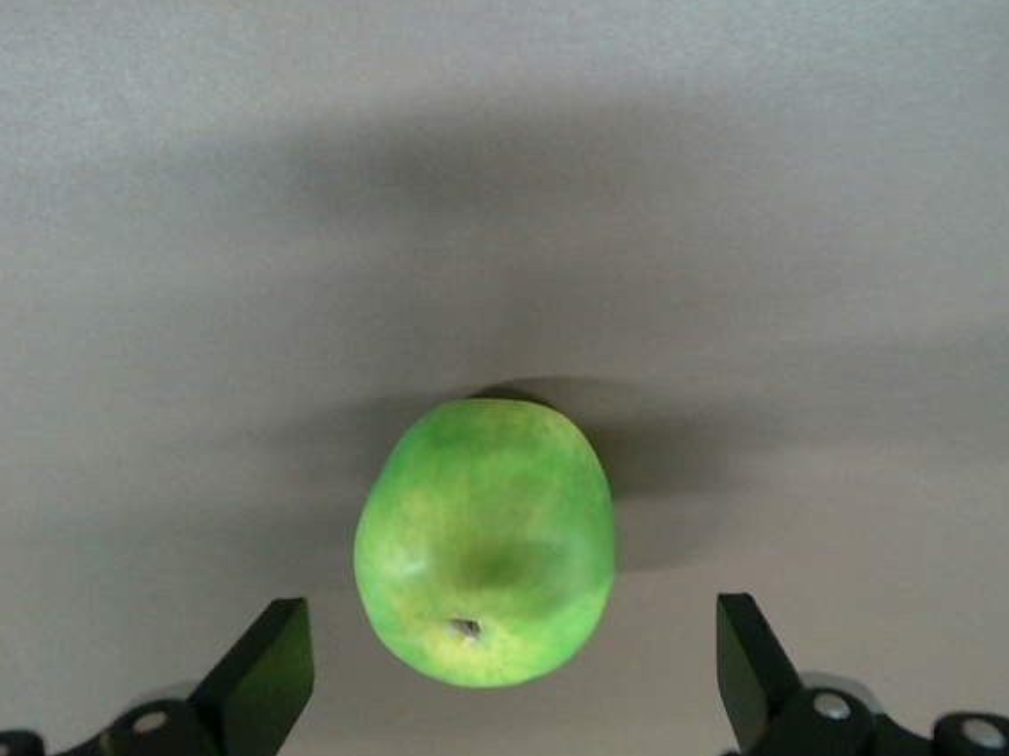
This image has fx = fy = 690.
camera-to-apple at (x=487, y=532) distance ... 17.8 centimetres
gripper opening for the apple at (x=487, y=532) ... 7.3 centimetres
